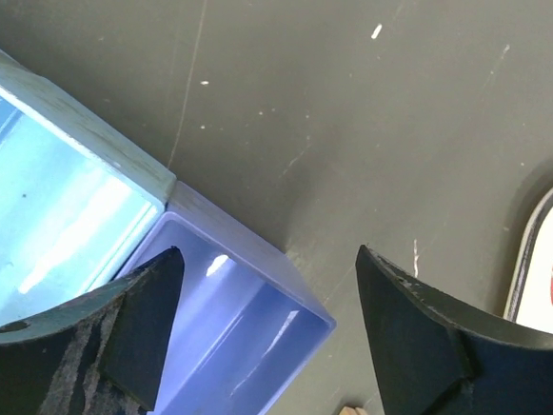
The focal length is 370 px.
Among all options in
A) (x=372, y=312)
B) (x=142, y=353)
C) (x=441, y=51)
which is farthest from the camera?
(x=441, y=51)

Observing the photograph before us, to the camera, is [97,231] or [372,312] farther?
[97,231]

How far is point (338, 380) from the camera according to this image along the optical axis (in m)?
0.227

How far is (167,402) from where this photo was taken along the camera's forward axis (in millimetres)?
204

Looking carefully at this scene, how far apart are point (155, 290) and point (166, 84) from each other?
0.101m

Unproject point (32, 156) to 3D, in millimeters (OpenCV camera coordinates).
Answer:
(-109, -23, 166)

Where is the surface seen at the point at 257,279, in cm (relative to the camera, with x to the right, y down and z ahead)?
(-1.0, 3.9, 20.0)

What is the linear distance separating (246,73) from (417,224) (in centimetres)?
12.6

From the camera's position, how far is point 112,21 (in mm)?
163

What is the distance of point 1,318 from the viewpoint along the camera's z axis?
0.582 ft

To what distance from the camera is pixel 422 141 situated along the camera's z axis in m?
0.203

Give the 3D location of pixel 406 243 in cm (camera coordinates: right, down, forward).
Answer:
(7.6, 2.1, 21.5)

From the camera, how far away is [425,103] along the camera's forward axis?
0.199 meters

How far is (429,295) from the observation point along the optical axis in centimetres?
9.7

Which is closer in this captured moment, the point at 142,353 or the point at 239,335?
the point at 142,353

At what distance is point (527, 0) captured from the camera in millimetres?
197

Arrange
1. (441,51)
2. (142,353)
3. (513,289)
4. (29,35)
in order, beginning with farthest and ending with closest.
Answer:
(513,289), (441,51), (29,35), (142,353)

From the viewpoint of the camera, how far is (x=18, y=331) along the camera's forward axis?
0.071m

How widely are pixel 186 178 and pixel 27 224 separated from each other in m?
0.075

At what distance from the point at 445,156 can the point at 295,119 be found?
8.9 centimetres

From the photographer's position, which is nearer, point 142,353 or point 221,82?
point 142,353

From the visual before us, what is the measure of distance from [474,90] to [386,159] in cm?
6.2

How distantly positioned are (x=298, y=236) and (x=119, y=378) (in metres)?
0.125
